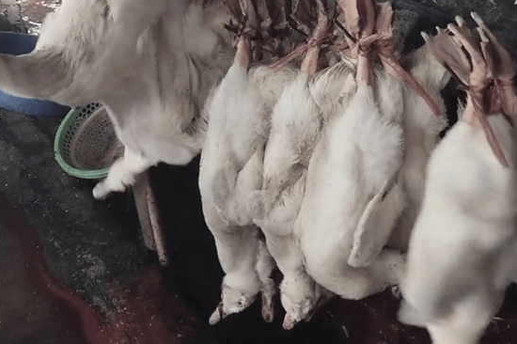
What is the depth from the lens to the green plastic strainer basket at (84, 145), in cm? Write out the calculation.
Edge pixels: (93, 102), (93, 179)
Physical size across the view ≈ 25.0 cm
Size in pixels = 179 - 102 = 77 px
Focal length ≈ 600 px
Distance from the camera = focal length * physical size / size in pixels = 600 * 25.0 / 77 = 194.8 cm
